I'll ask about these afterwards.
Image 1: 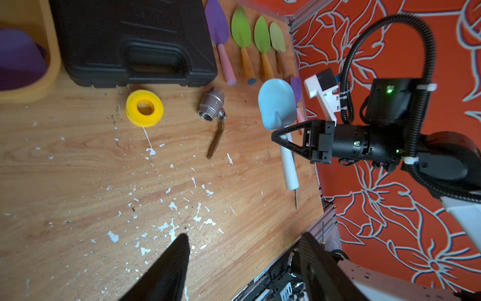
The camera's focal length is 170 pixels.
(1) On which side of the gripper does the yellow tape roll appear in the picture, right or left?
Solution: left
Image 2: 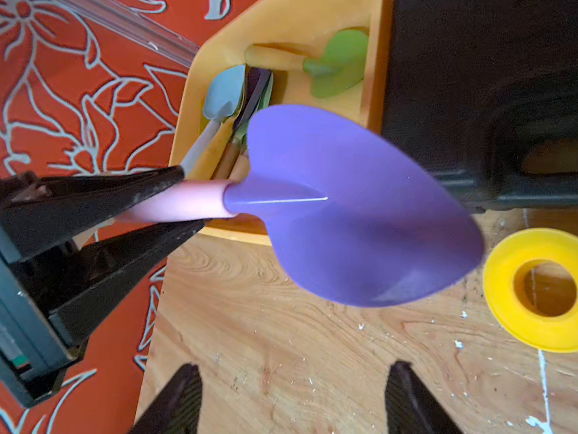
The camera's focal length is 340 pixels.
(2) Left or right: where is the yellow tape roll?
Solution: right
